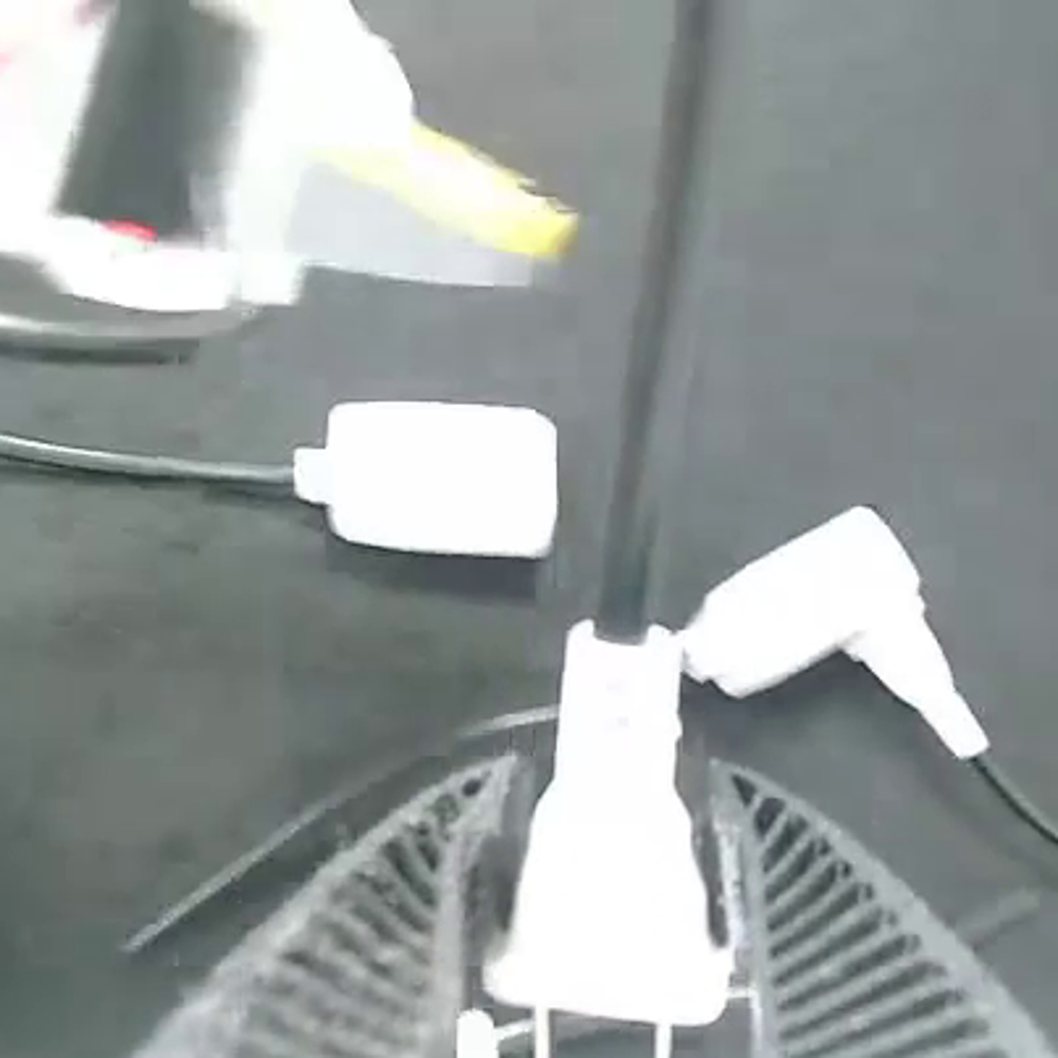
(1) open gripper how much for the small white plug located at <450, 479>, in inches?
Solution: about 1.3 inches
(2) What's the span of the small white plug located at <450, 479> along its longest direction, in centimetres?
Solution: about 5.9 centimetres
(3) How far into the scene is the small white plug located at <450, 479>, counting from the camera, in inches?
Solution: about 10.5 inches
